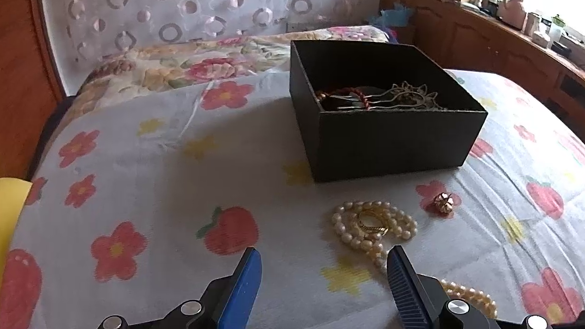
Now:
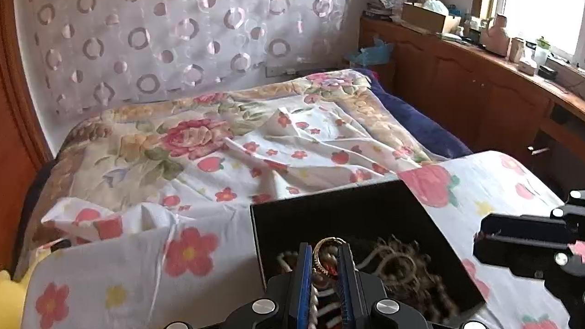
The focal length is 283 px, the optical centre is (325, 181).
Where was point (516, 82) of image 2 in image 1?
[530, 51]
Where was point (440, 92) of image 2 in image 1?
[455, 57]
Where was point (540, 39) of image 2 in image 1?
[555, 17]
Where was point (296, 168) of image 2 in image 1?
hidden
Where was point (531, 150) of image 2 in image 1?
hidden
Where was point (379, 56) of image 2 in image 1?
[398, 18]
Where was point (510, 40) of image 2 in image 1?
[527, 15]
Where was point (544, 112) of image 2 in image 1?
[555, 83]
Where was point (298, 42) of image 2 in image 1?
[320, 1]
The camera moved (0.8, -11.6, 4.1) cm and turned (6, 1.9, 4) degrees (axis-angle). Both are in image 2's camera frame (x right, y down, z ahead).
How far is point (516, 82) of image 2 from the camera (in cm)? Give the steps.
Match in image 1: (530, 51)
Lens distortion: too large to triangulate
Estimated depth: about 104.3 cm
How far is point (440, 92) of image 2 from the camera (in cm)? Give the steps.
Match in image 1: (455, 57)
Lens distortion: too large to triangulate
Estimated depth: about 150.7 cm
